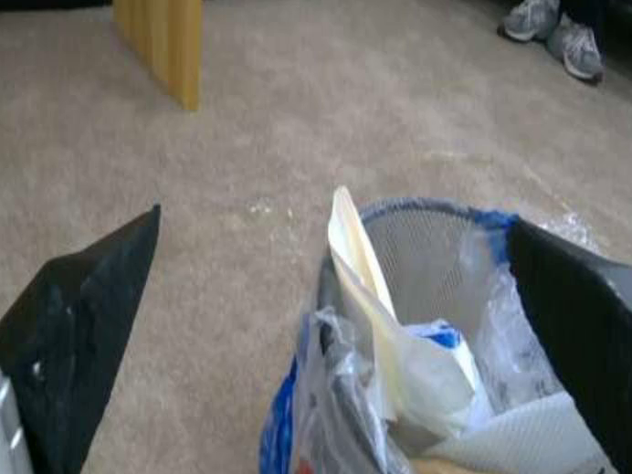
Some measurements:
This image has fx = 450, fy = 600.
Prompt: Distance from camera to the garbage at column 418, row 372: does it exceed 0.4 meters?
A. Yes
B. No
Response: B

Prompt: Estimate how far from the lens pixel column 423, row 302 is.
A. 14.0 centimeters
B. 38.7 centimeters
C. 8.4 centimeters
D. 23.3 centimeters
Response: B

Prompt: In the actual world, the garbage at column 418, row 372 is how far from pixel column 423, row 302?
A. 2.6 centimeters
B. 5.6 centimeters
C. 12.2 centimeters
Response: C

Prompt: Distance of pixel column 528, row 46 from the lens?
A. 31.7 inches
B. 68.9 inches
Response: B

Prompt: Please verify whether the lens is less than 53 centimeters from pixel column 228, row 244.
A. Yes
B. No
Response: B

